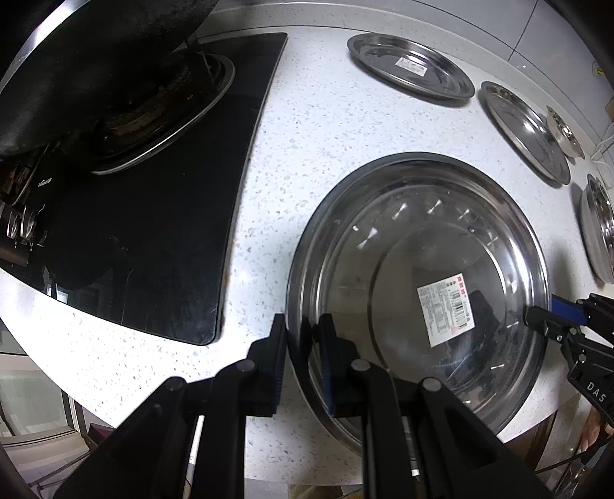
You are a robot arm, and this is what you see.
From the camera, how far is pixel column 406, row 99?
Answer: Roughly 18.5 centimeters.
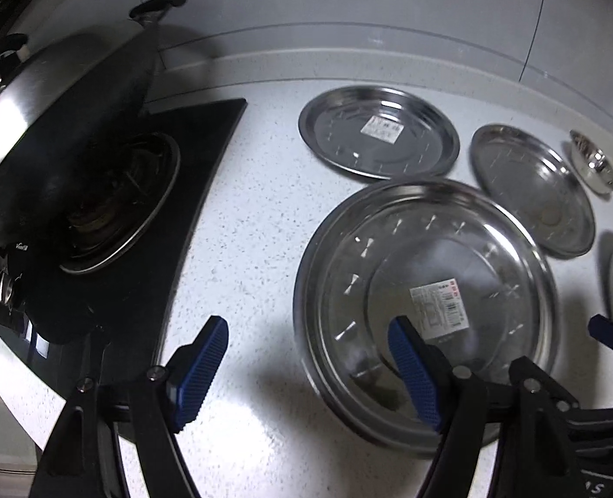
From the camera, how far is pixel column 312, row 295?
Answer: Roughly 16.3 centimeters.
